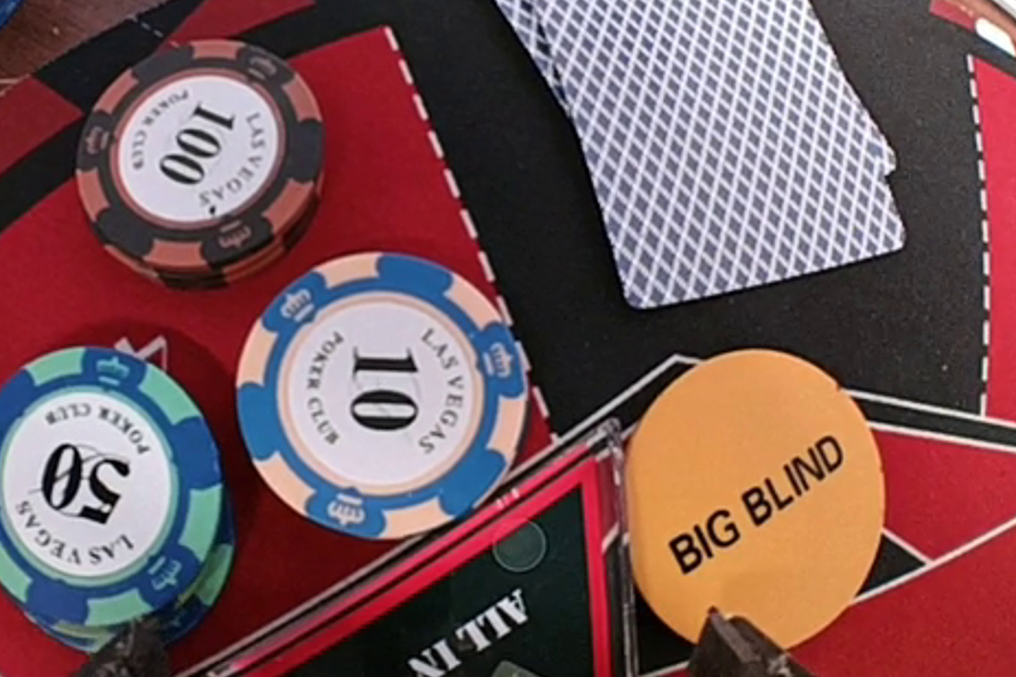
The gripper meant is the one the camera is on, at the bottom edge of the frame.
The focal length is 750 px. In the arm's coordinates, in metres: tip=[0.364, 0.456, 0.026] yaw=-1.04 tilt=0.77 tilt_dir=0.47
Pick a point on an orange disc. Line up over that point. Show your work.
Orange disc: pixel (756, 487)
Spot straight below the gripper: (435, 667)
Error right in the image ~ 0.051 m
Error up in the image ~ 0.023 m
Image right, in the arm's axes = (cos(yaw), sin(yaw)) = (cos(-1.04), sin(-1.04)) = (0.506, -0.862)
Image up, in the arm's axes = (-sin(yaw), cos(yaw)) = (0.862, 0.506)
Move = error right * image right + error up * image up = 0.051 * (0.506, -0.862) + 0.023 * (0.862, 0.506) = (0.046, -0.032) m
Target = tip + move = (0.364, 0.456) + (0.046, -0.032) = (0.410, 0.424) m
Distance to move = sqrt(0.046**2 + (-0.032)**2) = 0.056 m
Lined up to begin with (within 0.02 m)? 0.056 >= 0.02, so no
